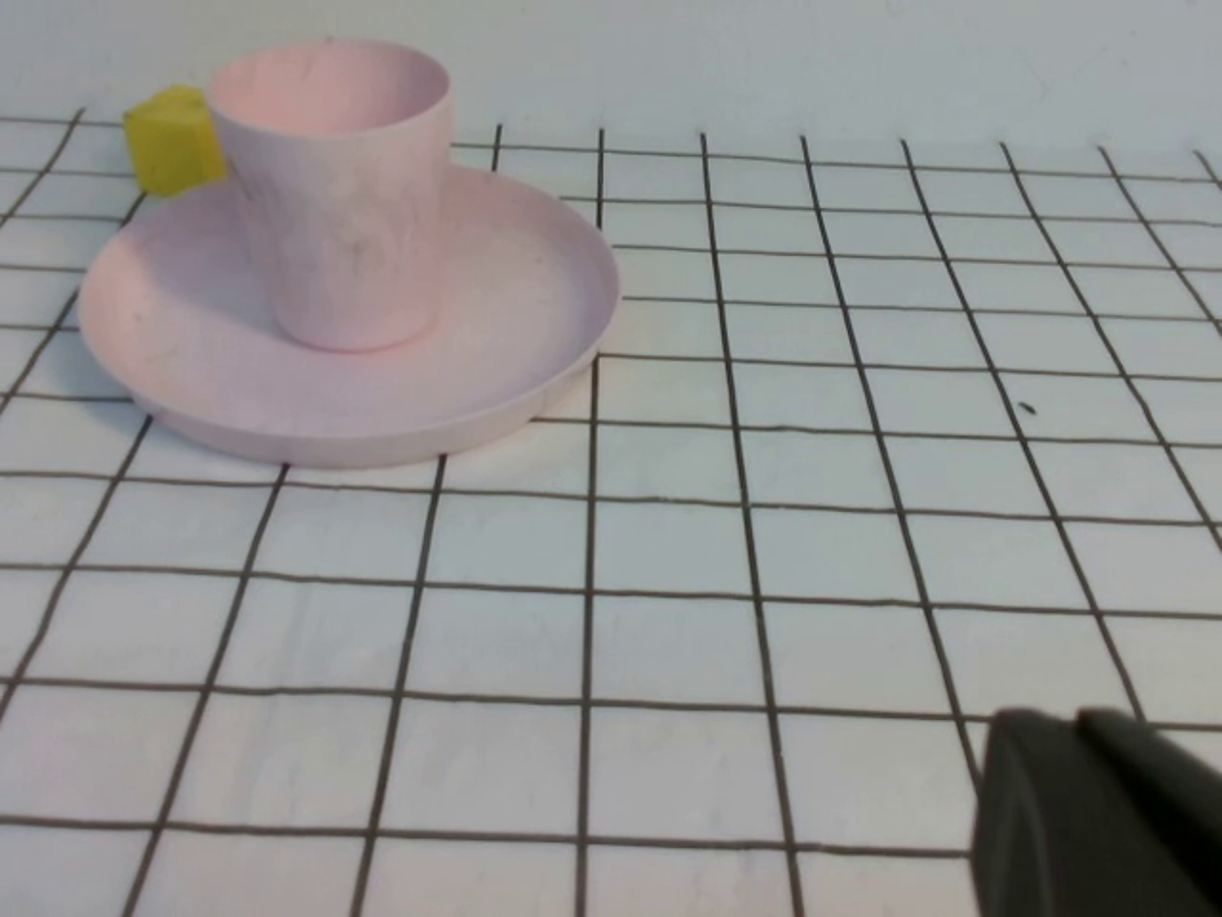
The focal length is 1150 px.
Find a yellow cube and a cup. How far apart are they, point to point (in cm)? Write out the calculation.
Yellow cube: pixel (168, 140), depth ≈ 49.6 cm
Cup: pixel (346, 191), depth ≈ 37.4 cm
Gap across the image ≈ 11.3 cm
Depth gap = 49.6 - 37.4 = 12.2 cm
Straight-line distance = √(gap across the image² + depth gap²) = √(11.3² + 12.2²) = 16.6 cm
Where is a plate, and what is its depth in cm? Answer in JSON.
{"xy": [526, 316], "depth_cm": 45.5}
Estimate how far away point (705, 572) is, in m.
0.373
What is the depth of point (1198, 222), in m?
0.568
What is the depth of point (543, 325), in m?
0.450
